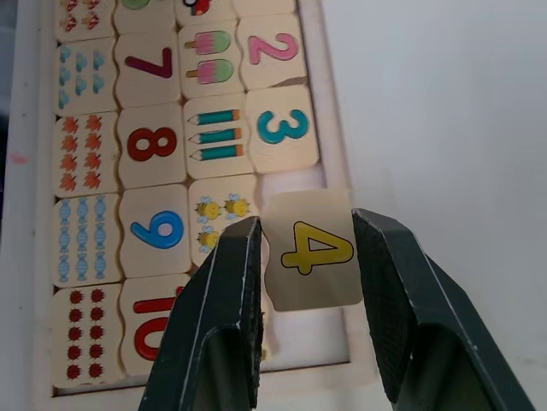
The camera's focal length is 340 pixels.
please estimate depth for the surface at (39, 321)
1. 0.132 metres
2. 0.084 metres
1.
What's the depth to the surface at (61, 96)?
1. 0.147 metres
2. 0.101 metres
1.
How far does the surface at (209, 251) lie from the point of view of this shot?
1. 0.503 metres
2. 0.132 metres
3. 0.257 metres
2.
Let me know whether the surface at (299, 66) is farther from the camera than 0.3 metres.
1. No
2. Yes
1.
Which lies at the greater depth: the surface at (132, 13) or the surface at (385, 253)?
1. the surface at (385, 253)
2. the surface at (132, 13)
2.
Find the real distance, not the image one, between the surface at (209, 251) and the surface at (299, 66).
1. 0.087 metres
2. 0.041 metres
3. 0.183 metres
1.
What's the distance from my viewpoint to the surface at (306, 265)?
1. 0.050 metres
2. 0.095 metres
2.
